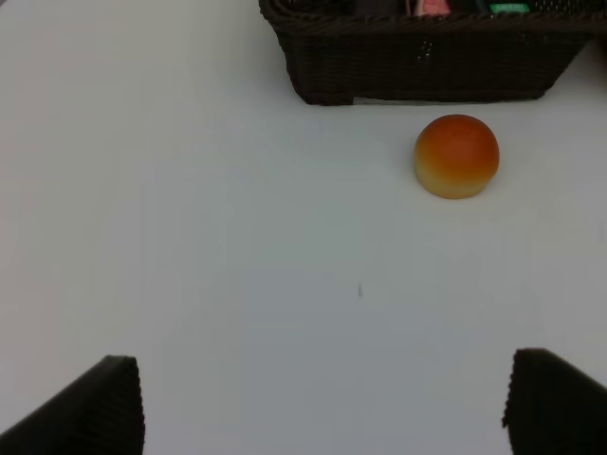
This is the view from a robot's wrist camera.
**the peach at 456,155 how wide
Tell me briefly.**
The peach at 456,155 is roughly 6.5 cm across.

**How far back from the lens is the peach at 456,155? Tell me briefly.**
The range from the camera to the peach at 456,155 is 44.3 cm.

